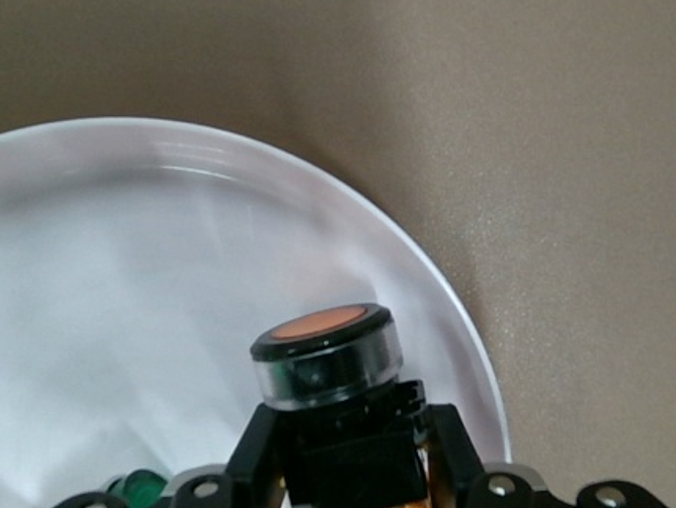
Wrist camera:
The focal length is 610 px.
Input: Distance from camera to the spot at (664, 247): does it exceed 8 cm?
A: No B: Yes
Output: B: Yes
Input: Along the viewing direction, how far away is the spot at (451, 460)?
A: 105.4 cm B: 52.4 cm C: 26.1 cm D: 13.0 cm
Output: D: 13.0 cm
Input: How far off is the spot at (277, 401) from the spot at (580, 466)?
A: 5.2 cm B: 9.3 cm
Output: B: 9.3 cm
